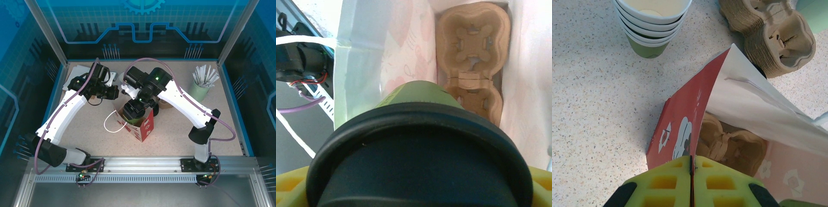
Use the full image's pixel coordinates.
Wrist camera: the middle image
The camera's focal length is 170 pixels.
Which is the closer of the two, pixel (290, 166) or the takeout coffee located at (418, 168)?
(1) the takeout coffee located at (418, 168)
(2) pixel (290, 166)
-> (1)
Figure out the depth difference between pixel (309, 29) and the closer pixel (527, 177)
(1) 33.9 cm
(2) 22.9 cm
(3) 50.1 cm
-> (1)
Depth of pixel (300, 35) from the viewer?
(1) 40.0 cm
(2) 20.8 cm
-> (1)
